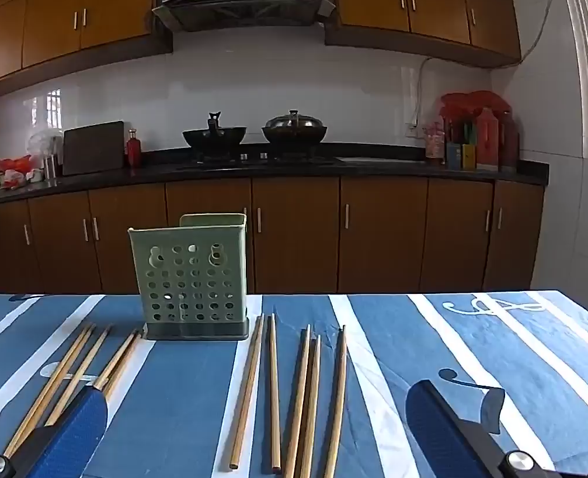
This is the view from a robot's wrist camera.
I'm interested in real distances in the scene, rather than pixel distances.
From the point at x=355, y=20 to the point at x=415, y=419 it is 187 centimeters.
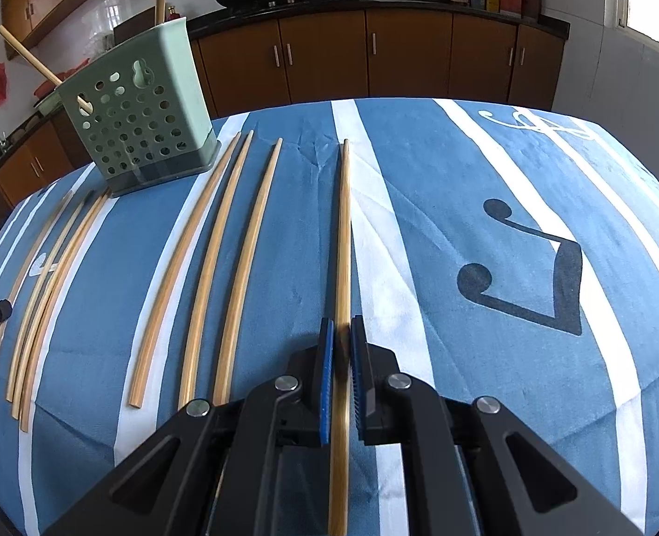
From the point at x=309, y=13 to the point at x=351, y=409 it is 136 centimeters.
